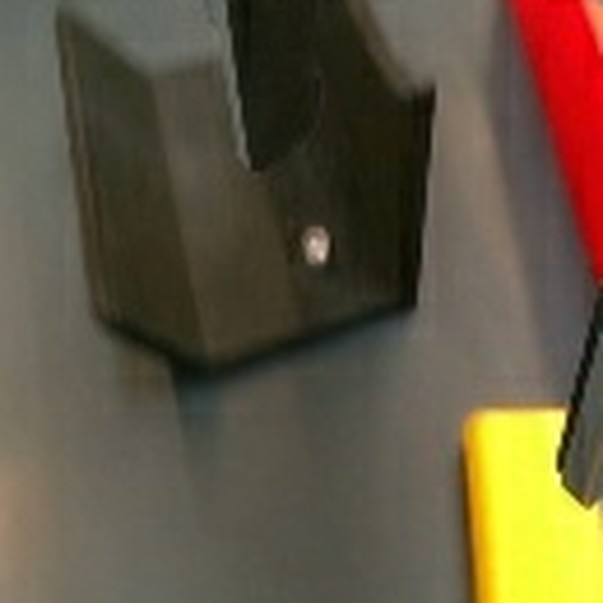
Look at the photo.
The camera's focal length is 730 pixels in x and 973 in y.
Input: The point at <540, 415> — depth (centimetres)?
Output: 22.3 centimetres.
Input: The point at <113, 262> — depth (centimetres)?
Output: 23.9 centimetres.
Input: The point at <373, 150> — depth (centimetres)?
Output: 25.6 centimetres.
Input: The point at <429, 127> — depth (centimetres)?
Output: 21.6 centimetres.
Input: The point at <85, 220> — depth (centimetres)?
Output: 24.4 centimetres.
